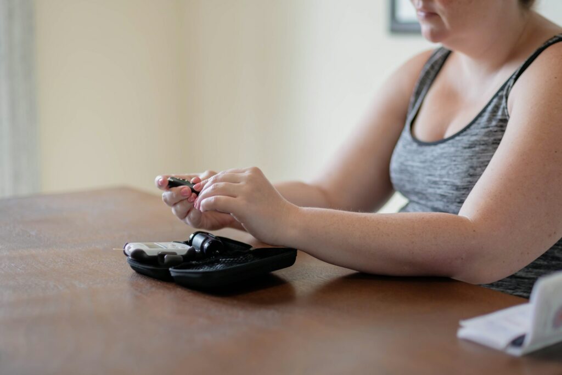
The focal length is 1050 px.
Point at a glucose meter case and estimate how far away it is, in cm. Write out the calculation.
Pixel: (218, 263)
Edges: (135, 271), (296, 257)
Apparent size = sqrt((296 - 135)**2 + (271 - 257)**2) = 162 px
Physical size ~ 18.0 cm
Distance = focal length * physical size / apparent size = 1050 * 18.0 / 162 = 116.7 cm
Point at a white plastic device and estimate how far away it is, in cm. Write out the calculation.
Pixel: (156, 248)
Edges: (123, 248), (189, 248)
Apparent size = 189 - 123 = 66 px
Physical size ~ 7.7 cm
Distance = focal length * physical size / apparent size = 1050 * 7.7 / 66 = 122.5 cm
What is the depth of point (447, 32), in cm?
150.3
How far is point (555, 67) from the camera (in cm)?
136.3
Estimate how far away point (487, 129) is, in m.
1.460
